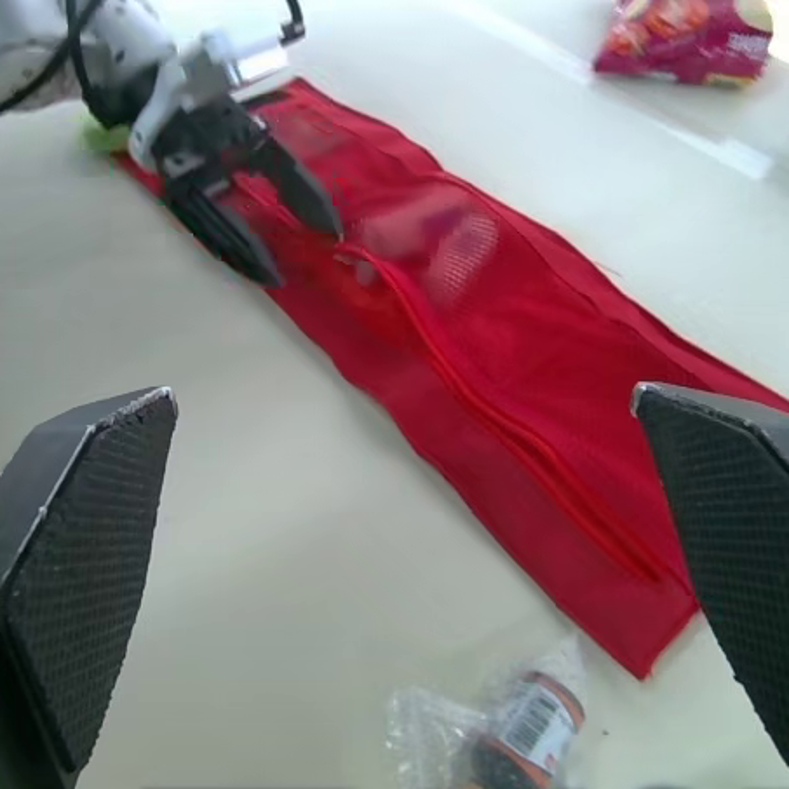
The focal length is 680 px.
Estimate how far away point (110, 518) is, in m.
0.076
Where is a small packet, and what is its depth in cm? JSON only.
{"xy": [694, 23], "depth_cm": 56.0}
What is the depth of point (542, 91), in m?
0.579
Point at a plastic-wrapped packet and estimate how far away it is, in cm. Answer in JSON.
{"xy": [509, 742], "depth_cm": 24.9}
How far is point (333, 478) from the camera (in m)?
0.330
